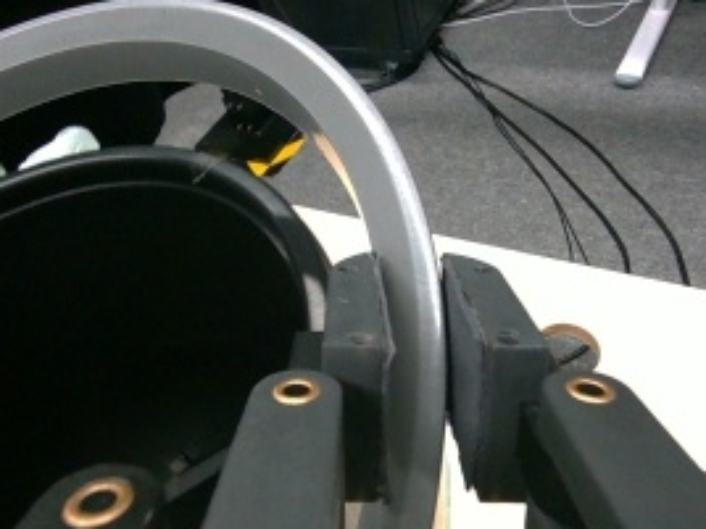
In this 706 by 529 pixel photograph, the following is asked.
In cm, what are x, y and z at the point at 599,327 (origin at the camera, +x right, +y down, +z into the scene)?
(19.1, 4.9, 44.0)

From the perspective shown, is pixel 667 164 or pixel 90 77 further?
pixel 667 164

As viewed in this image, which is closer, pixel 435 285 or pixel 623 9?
pixel 435 285

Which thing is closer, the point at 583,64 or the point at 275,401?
the point at 275,401

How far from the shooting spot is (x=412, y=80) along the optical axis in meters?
1.816

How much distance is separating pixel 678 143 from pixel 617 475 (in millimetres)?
1567

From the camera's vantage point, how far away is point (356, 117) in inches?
4.96

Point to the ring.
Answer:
(201, 59)

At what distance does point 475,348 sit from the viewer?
0.080m

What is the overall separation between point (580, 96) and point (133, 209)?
157.5 cm

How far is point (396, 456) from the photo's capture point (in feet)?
0.295

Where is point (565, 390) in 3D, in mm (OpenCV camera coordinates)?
(26, 16, 70)

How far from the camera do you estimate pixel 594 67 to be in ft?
5.394

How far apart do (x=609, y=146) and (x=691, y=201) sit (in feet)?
0.833

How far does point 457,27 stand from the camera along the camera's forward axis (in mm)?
1942

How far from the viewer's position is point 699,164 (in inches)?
52.33

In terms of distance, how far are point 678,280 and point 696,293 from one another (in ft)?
2.694

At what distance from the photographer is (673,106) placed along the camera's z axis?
4.816 ft
